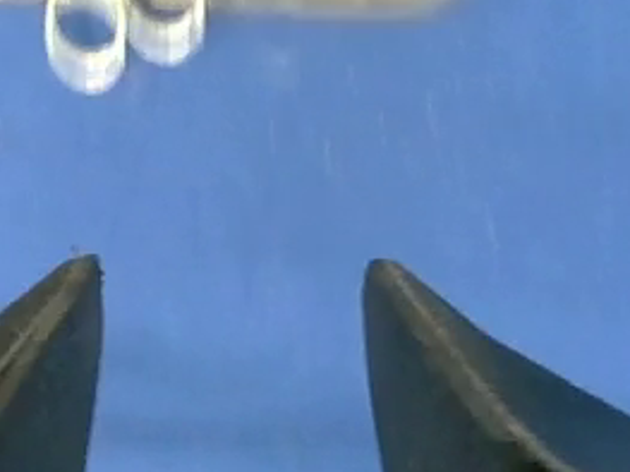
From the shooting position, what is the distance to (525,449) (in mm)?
76

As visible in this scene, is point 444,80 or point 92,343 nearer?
point 92,343

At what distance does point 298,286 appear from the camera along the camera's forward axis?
32.2cm

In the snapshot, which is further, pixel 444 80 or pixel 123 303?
pixel 123 303

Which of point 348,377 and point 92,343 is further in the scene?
point 348,377

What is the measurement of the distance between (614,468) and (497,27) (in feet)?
0.717

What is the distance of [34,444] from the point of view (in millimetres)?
99

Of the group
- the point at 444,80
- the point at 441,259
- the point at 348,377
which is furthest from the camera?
the point at 348,377

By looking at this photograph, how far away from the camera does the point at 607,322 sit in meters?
0.309

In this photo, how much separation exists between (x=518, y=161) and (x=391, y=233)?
46 millimetres

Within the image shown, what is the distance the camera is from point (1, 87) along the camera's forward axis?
30.7 centimetres

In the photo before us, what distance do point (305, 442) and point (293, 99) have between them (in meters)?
0.131

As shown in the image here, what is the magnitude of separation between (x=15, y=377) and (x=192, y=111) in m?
0.214

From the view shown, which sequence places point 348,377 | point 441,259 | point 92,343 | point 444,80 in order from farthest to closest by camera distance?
point 348,377, point 441,259, point 444,80, point 92,343

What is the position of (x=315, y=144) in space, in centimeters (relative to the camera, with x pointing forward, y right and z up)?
(29.7, 0.0, 2.9)

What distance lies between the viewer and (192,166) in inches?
12.16

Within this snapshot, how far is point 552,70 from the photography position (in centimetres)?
27.5

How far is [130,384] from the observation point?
352mm

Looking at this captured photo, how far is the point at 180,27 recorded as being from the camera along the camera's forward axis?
0.285 m

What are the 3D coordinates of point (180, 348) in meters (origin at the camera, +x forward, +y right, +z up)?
(0.342, -0.049, -0.040)

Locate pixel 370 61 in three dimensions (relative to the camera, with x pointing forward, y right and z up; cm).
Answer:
(28.1, 1.6, 5.2)

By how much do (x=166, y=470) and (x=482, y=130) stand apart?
181 mm

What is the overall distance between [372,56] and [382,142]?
0.092 ft
